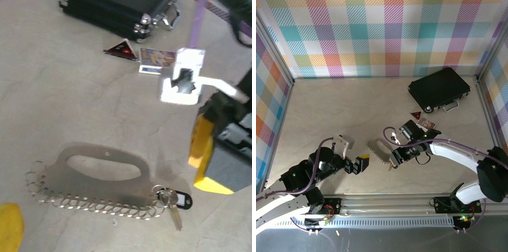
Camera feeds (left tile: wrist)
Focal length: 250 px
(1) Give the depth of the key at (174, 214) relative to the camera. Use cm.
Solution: 31.3
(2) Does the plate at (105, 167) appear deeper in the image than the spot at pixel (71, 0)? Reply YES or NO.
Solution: NO
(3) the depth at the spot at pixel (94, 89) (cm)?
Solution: 43.3
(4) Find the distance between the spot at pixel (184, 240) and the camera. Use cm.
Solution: 29.7
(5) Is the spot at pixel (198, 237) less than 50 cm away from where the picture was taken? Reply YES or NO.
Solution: YES
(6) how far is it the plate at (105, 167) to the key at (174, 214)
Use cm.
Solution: 10.9
